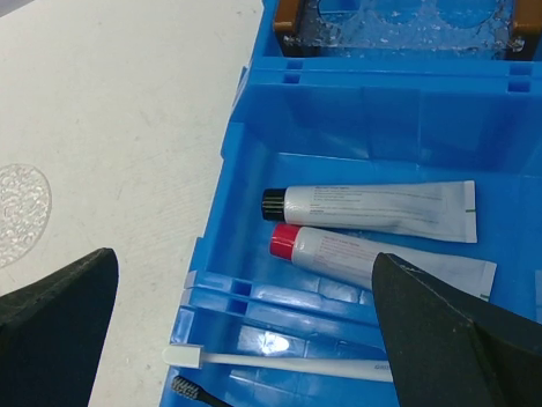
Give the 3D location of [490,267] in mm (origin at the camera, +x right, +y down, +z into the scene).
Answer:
(156, 46, 329)

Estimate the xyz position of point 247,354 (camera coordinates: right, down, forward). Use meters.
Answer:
(-0.018, 0.120, 0.360)

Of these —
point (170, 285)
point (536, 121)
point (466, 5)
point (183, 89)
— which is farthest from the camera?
point (183, 89)

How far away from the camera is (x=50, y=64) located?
1.757 ft

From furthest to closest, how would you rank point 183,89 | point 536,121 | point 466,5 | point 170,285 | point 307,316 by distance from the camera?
point 183,89 → point 170,285 → point 466,5 → point 536,121 → point 307,316

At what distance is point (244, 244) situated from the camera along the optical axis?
1.254 feet

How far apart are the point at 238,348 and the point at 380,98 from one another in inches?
8.59

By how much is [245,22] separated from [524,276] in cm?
34.9

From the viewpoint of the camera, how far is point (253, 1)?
0.480 metres

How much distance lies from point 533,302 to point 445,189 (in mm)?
98

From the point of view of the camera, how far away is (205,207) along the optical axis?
0.418 m

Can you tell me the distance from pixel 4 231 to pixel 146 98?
20.9cm

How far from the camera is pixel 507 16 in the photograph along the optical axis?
1.061ft

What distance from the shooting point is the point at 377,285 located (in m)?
0.145

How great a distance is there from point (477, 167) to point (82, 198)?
1.207ft

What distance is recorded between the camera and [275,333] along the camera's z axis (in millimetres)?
358

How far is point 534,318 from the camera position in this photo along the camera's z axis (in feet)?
1.026

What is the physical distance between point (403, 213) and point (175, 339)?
7.59 inches

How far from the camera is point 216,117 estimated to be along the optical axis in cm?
44.6

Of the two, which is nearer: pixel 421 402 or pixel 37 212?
pixel 421 402

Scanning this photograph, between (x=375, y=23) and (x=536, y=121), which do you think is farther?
(x=375, y=23)

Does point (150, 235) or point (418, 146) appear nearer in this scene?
point (418, 146)

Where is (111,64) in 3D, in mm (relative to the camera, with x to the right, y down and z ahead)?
(-181, -158, 507)
